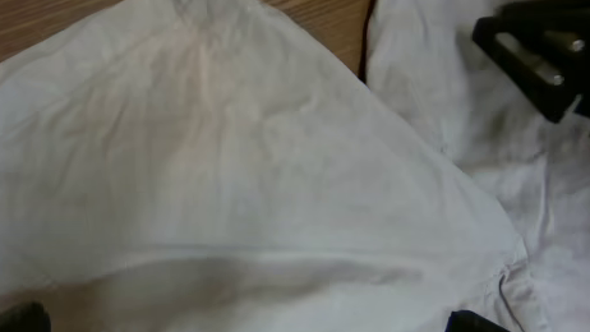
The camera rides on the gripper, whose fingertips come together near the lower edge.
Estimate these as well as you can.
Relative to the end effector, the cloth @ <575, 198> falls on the right.
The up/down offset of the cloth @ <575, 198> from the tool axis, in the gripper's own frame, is 9.4 cm down.
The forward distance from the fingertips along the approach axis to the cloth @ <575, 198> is 23.3 cm.
